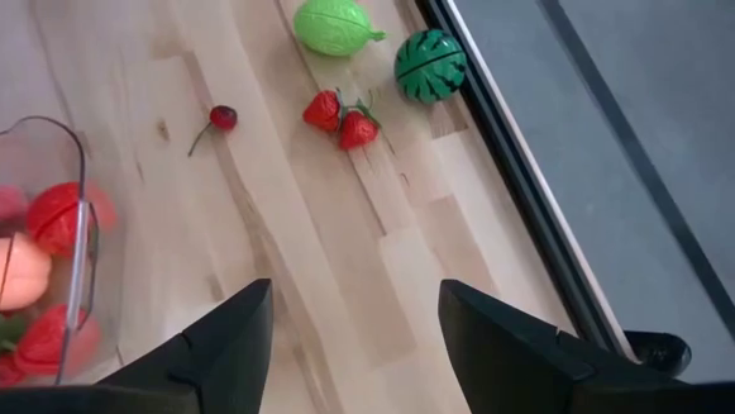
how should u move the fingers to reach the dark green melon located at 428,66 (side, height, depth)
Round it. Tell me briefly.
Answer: Looks like 7 cm right, 6 cm up and 27 cm forward.
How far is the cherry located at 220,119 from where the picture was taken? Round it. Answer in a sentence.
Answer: It's about 35 cm away.
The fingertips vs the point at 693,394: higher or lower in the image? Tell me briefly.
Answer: The fingertips are higher in the image.
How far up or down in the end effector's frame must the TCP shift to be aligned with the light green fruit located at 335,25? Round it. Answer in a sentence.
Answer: The up/down offset of the light green fruit located at 335,25 from the tool axis, in gripper coordinates, is 9 cm up.
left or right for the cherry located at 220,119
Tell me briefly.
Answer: Confirmed: left.
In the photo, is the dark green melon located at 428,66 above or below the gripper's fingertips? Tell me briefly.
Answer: In the photo, the dark green melon located at 428,66 is above the gripper's fingertips.
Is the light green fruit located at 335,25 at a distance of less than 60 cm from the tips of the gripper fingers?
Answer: Yes
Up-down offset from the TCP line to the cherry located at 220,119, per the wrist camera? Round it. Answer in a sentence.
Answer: You need 2 cm up.
